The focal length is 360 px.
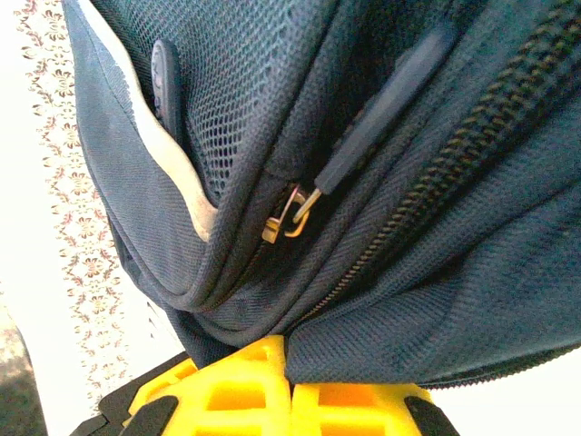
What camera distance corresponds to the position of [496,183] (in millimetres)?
55

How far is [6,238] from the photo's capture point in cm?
41.6

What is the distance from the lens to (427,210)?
0.205 ft

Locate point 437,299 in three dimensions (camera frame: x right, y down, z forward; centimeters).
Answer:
(2.6, 1.4, 6.3)

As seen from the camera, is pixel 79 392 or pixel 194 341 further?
pixel 79 392

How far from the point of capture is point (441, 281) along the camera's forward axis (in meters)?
0.066

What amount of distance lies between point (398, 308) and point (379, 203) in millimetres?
20

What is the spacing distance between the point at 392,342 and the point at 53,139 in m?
0.473

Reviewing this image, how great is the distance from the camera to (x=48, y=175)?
0.421 metres

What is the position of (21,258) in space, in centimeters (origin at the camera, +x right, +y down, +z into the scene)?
(-32.9, 4.5, 43.1)

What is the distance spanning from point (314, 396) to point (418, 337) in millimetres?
21

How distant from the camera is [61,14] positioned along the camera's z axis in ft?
1.257

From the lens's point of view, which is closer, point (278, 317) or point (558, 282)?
point (558, 282)

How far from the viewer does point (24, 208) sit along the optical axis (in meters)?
0.417

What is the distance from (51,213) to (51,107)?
125 millimetres

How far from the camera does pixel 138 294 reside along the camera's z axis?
536 mm

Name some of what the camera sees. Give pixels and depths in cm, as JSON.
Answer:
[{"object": "brass zipper slider", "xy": [289, 216], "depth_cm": 7.2}, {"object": "coarse dark-toothed zipper", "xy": [455, 173], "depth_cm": 5.7}]

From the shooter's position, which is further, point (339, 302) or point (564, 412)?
point (564, 412)
